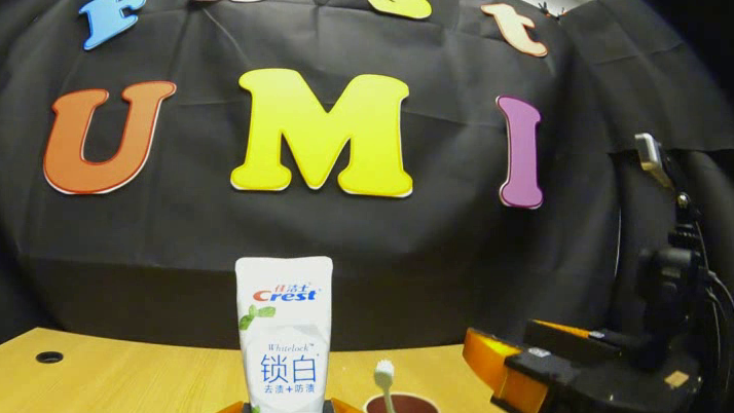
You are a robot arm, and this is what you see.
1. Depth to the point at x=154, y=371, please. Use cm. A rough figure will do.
36 centimetres.
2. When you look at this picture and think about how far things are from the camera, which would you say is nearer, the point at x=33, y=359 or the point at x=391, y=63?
The nearer one is the point at x=33, y=359.
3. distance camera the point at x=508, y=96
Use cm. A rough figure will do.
Looks like 75 centimetres.
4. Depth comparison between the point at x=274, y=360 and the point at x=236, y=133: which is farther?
The point at x=236, y=133, it's more distant.
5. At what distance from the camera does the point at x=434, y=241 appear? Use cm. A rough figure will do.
66 centimetres from the camera.
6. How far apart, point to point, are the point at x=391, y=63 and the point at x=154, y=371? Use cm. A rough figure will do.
Just about 85 centimetres.
